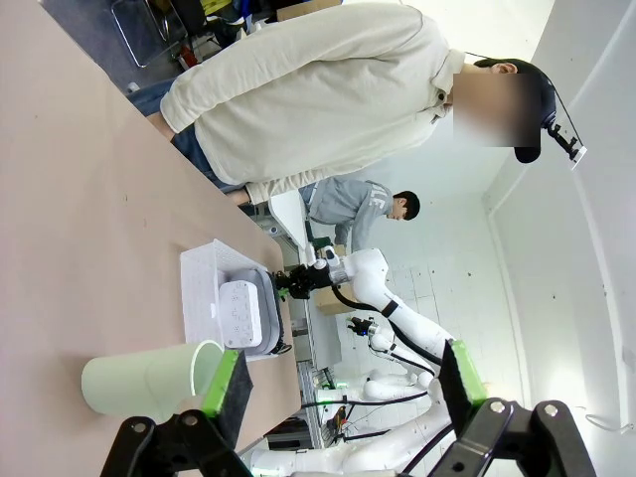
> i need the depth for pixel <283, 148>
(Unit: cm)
78.1 cm
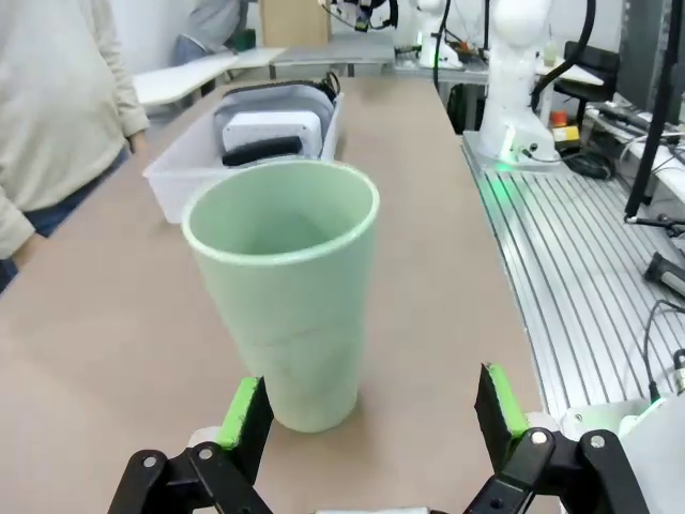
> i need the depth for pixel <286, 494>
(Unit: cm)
20.9 cm
